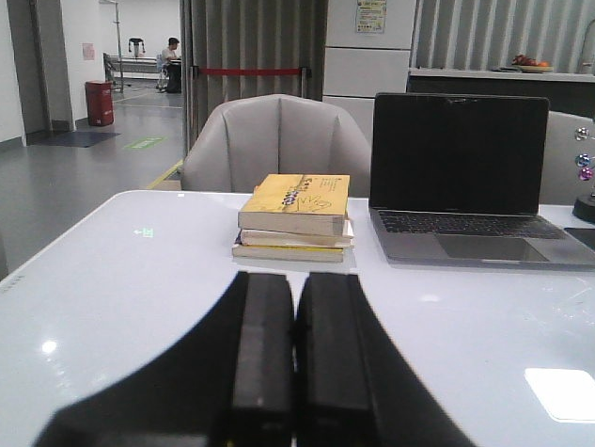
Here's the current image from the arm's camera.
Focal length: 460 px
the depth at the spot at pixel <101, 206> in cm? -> ~81.0 cm
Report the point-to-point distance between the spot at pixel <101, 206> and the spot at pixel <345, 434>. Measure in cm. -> ~82.1 cm
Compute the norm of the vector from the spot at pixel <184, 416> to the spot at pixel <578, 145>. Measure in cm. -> ~120.9 cm
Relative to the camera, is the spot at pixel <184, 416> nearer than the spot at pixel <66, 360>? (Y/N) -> Y
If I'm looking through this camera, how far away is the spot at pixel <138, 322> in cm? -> ~48.3 cm
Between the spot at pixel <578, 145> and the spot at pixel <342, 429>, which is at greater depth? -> the spot at pixel <578, 145>
